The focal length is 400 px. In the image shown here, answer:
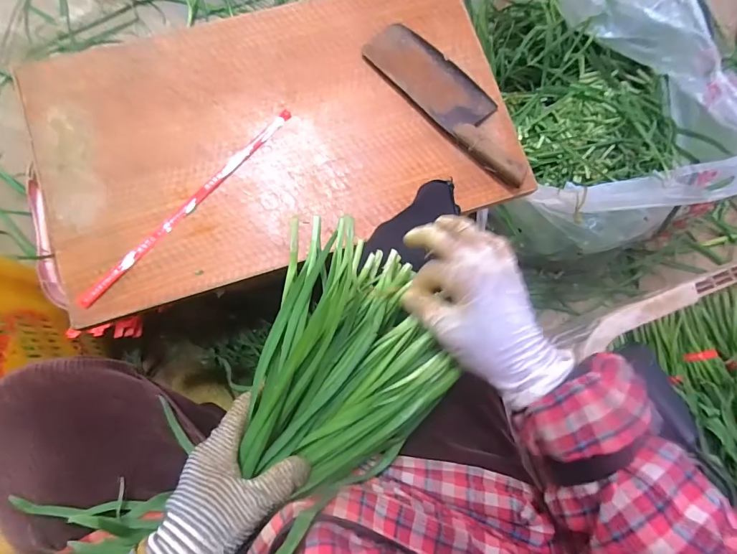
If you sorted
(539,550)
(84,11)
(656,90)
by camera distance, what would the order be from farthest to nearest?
(84,11)
(656,90)
(539,550)

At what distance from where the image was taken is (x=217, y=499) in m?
0.291

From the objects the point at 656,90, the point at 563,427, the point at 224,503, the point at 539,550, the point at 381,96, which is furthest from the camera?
the point at 656,90

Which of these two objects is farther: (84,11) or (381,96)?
(84,11)

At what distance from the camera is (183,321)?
79.9cm

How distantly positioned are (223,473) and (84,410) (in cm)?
16.8

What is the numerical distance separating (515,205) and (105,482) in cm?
65.8

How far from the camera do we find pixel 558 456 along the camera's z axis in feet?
0.860

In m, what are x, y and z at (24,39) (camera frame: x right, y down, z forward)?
(-0.715, -0.494, 0.833)

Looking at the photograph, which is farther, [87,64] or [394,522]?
[87,64]

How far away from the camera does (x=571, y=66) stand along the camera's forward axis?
76.5 centimetres

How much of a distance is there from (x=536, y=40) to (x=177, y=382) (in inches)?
36.35

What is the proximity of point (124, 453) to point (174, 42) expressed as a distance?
496 mm

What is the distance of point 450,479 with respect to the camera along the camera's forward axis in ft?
1.106

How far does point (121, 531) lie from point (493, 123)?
60.3 cm

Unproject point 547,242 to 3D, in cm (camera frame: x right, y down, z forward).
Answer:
(31.1, -6.0, 69.7)

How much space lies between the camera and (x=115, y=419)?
377mm

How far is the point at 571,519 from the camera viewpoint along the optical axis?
0.928 feet

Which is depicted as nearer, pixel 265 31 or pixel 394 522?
pixel 394 522

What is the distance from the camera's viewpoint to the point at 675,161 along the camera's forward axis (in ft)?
2.495

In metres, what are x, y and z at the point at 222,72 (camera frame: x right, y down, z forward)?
(-0.194, -0.271, 0.533)

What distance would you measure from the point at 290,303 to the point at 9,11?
1022mm

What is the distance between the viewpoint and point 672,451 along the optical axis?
26.6 cm
